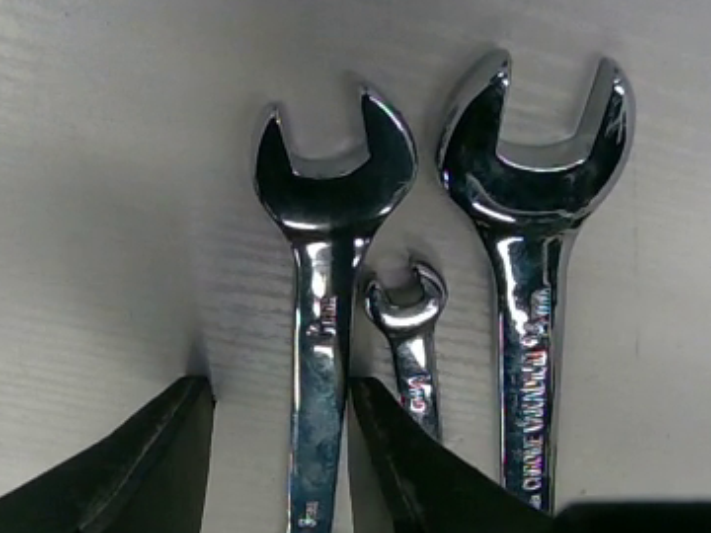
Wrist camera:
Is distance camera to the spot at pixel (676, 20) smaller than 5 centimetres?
No.
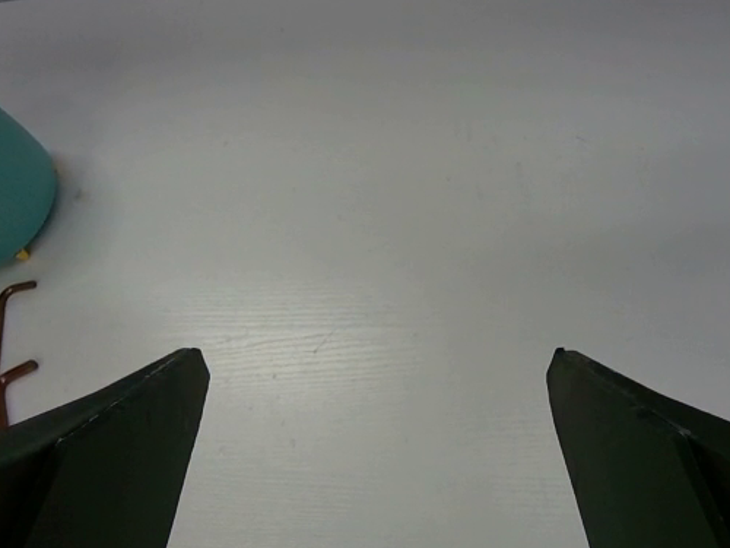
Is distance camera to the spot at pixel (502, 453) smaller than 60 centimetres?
Yes.
